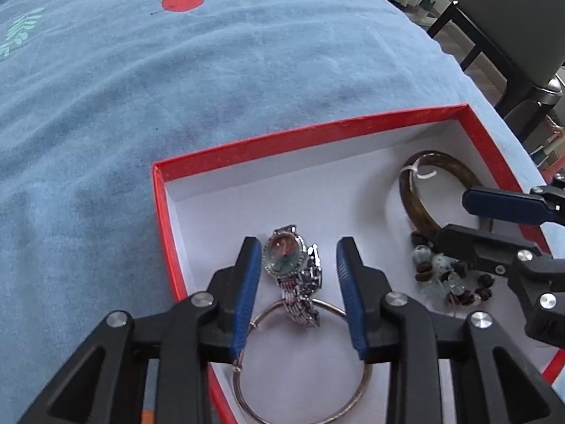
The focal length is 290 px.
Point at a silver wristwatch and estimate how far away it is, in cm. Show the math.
Pixel: (294, 263)
Endpoints: (280, 286), (320, 265)
Size in the image = sqrt((320 - 280)^2 + (286 - 265)^2) = 45 px
True size ≈ 2.1 cm
Depth = focal length * true size / size in the image = 290 * 2.1 / 45 = 13.5 cm
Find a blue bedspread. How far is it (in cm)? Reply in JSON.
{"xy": [142, 25], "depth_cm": 20.6}
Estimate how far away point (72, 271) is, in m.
0.102
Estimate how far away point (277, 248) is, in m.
0.134
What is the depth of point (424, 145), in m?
0.194
